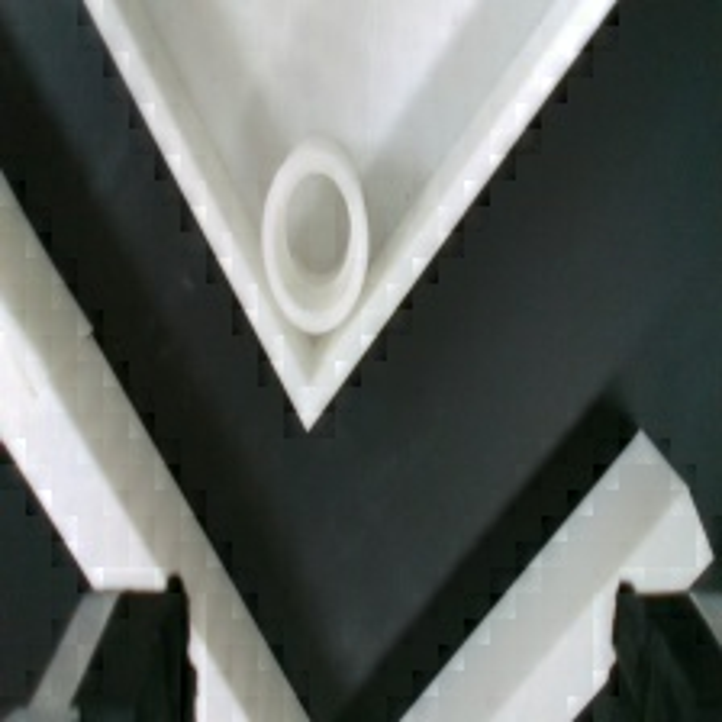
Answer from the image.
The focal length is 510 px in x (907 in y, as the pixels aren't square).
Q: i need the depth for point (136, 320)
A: Maybe 0.185 m.
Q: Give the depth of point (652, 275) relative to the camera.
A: About 0.191 m.
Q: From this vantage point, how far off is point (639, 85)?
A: That's 0.179 m.
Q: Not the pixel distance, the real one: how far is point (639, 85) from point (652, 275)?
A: About 0.040 m, straight-line.
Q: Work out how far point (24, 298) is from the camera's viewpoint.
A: Depth: 0.165 m.
